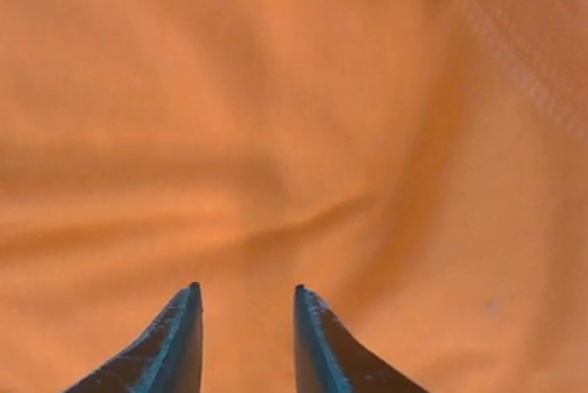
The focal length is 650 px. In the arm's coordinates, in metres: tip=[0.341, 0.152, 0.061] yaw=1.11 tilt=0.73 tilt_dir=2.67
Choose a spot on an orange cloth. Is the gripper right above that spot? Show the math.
Orange cloth: pixel (65, 67)
Where the gripper would land: (246, 259)
Error right in the picture ~ -0.052 m
Error up in the picture ~ 0.057 m
Picture right, in the arm's axes = (cos(yaw), sin(yaw)) = (cos(1.11), sin(1.11)) = (0.445, 0.896)
Picture up, in the arm's axes = (-sin(yaw), cos(yaw)) = (-0.896, 0.445)
Move = error right * picture right + error up * picture up = -0.052 * (0.445, 0.896) + 0.057 * (-0.896, 0.445) = (-0.074, -0.021) m
Goal = tip + move = (0.341, 0.152) + (-0.074, -0.021) = (0.267, 0.131) m
Distance to move = sqrt((-0.074)**2 + (-0.021)**2) = 0.077 m
Lined up (within 0.02 m)? 0.077 >= 0.02, so no
